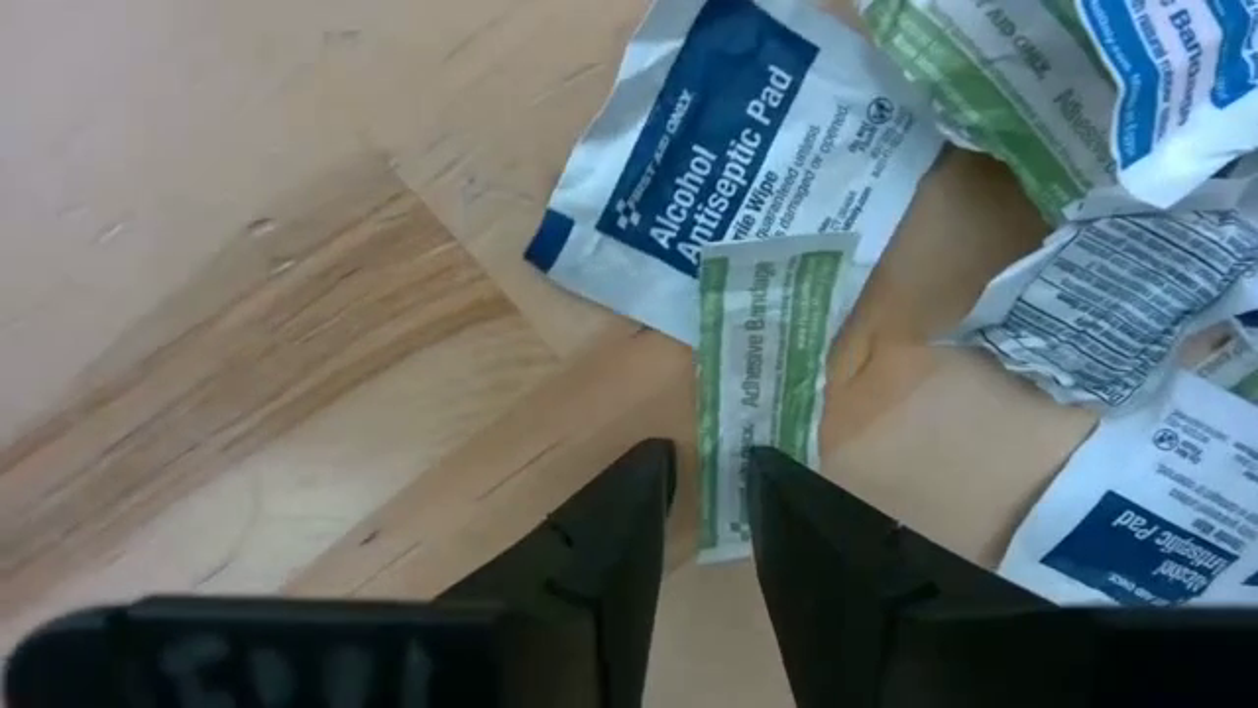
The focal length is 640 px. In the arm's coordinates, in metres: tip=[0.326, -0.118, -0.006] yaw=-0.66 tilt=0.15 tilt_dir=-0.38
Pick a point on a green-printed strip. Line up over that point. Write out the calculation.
Green-printed strip: at (757, 364)
Where the gripper would land: (693, 472)
Gap right in the picture ≈ 0.008 m
Gap up in the picture ≈ 0.021 m
Picture right, in the arm's axes = (cos(yaw), sin(yaw)) = (cos(-0.66), sin(-0.66)) = (0.790, -0.613)
Picture up, in the arm's axes = (-sin(yaw), cos(yaw)) = (0.613, 0.790)
Move = gap right · picture right + gap up · picture up = 0.008 · (0.790, -0.613) + 0.021 · (0.613, 0.790) = (0.019, 0.012) m
Goal = tip + move = (0.326, -0.118) + (0.019, 0.012) = (0.345, -0.106) m
Length of the move = √(0.019² + 0.012²) = 0.022 m
Lined up to begin with (within 0.02 m)? 0.022 ≥ 0.02, so no
